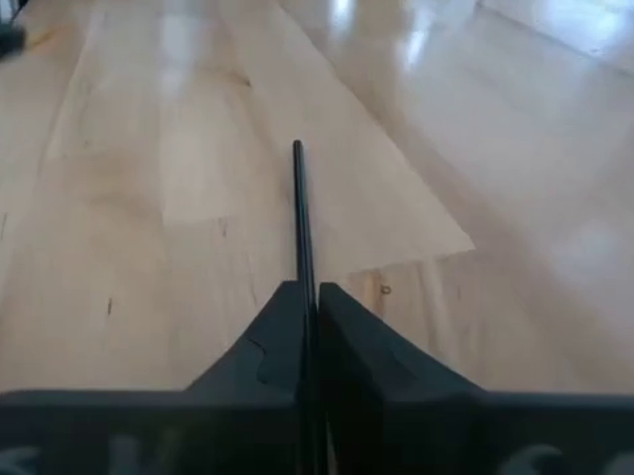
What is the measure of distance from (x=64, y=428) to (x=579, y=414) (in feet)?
0.138

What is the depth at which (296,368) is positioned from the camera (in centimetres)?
6.5

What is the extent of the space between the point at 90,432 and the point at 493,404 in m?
0.035

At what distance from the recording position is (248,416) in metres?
0.034

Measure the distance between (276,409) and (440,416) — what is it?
23 millimetres

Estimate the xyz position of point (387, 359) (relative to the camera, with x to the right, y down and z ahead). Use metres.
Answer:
(0.011, 0.020, 0.070)

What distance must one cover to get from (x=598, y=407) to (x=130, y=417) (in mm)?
39

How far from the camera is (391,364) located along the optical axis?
0.223 feet

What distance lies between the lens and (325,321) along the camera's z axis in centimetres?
9.1

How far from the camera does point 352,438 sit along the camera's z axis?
0.078 m

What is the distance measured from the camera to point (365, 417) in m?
0.071

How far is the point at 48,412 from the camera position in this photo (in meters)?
0.031

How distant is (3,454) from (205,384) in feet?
0.095

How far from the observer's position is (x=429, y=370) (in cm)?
6.8

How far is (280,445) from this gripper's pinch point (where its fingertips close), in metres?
0.075

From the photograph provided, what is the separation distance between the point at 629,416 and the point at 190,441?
3.6 cm

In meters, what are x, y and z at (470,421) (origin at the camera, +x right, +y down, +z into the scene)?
(0.015, 0.018, 0.043)

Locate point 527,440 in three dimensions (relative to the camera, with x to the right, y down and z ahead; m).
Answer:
(0.018, 0.017, 0.037)

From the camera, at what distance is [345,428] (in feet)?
0.265
